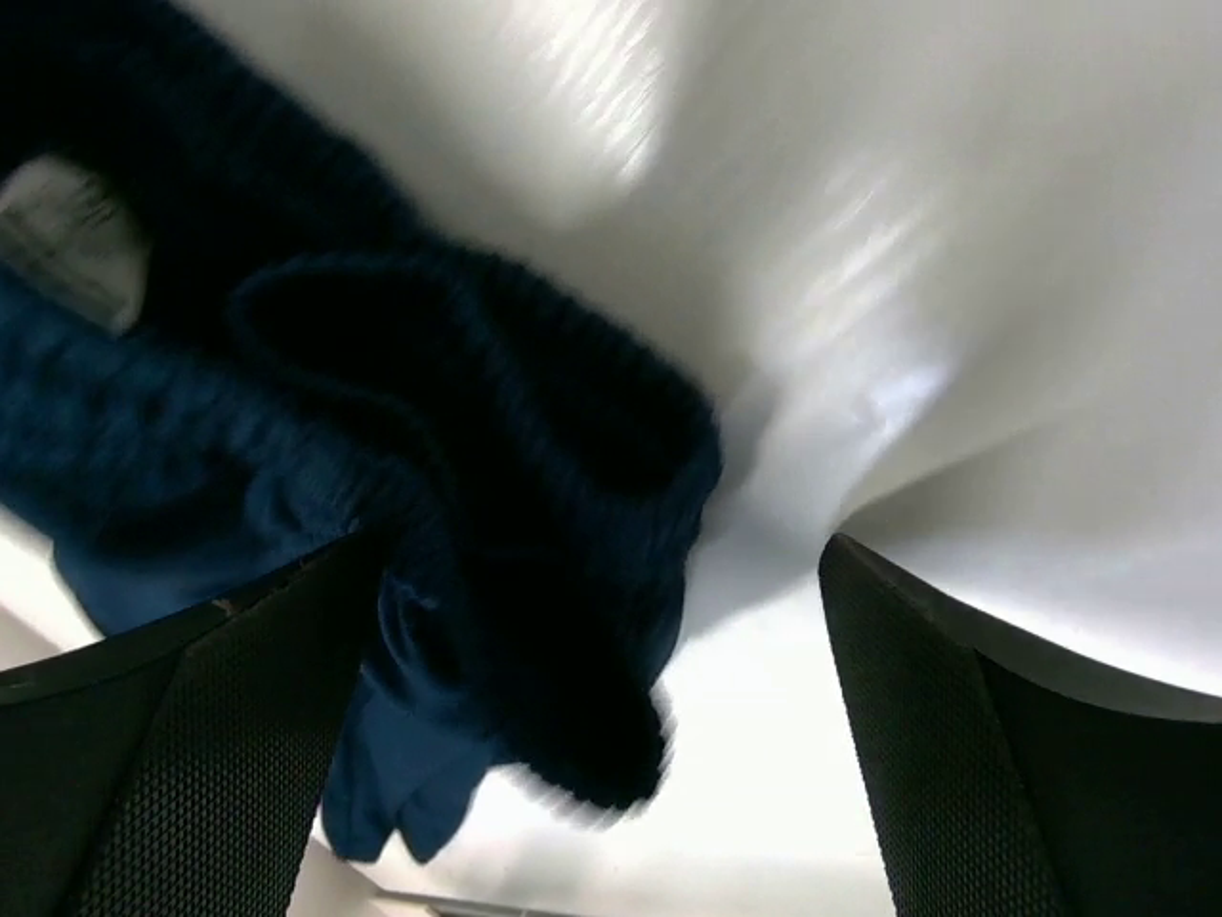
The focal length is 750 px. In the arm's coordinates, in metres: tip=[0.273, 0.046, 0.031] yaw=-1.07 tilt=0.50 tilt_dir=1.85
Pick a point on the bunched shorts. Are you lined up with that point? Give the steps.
Bunched shorts: pixel (516, 478)
Spot straight below the gripper: (598, 549)
Offset right in the picture: about -0.016 m
Offset up in the picture: about 0.016 m
Picture right, in the arm's axes = (cos(yaw), sin(yaw)) = (cos(-1.07), sin(-1.07)) = (0.480, -0.877)
Picture up, in the arm's axes = (-sin(yaw), cos(yaw)) = (0.877, 0.480)
Move = offset right * picture right + offset up * picture up = -0.016 * (0.480, -0.877) + 0.016 * (0.877, 0.480) = (0.006, 0.022) m
Target = tip + move = (0.273, 0.046) + (0.006, 0.022) = (0.279, 0.068) m
Distance to move = sqrt(0.006^2 + 0.022^2) = 0.023 m
Lined up (within 0.02 m)? 0.023 >= 0.02, so no
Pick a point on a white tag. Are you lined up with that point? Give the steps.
White tag: pixel (69, 239)
Spot straight below the gripper: (598, 549)
Offset right in the picture: about -0.091 m
Offset up in the picture: about 0.055 m
Picture right, in the arm's axes = (cos(yaw), sin(yaw)) = (cos(-1.07), sin(-1.07)) = (0.480, -0.877)
Picture up, in the arm's axes = (-sin(yaw), cos(yaw)) = (0.877, 0.480)
Move = offset right * picture right + offset up * picture up = -0.091 * (0.480, -0.877) + 0.055 * (0.877, 0.480) = (0.005, 0.106) m
Target = tip + move = (0.273, 0.046) + (0.005, 0.106) = (0.278, 0.152) m
Distance to move = sqrt(0.005^2 + 0.106^2) = 0.106 m
Lined up (within 0.02 m)? 0.106 >= 0.02, so no
